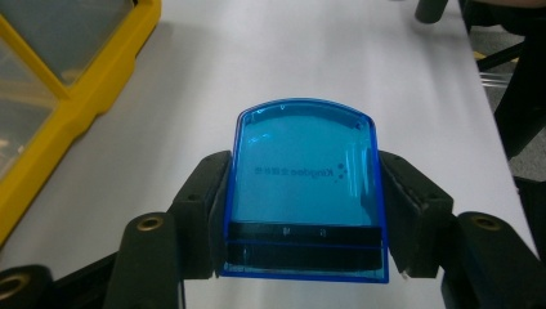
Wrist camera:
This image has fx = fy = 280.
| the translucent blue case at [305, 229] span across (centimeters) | 4.4 |
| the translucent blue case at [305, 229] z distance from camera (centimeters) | 7.6 |
